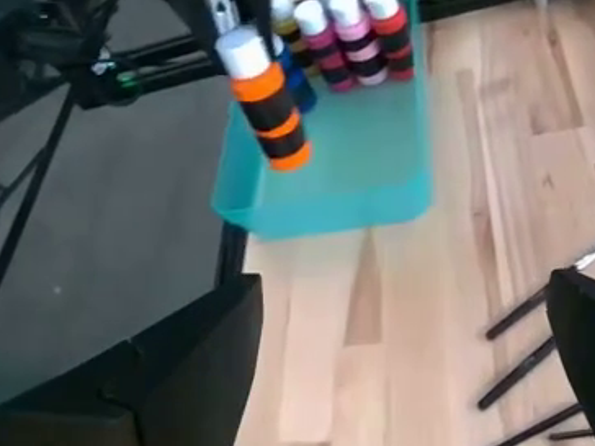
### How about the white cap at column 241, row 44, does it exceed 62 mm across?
No

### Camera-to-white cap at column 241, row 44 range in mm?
305

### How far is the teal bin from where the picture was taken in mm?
548

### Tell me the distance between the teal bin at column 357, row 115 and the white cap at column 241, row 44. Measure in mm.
250

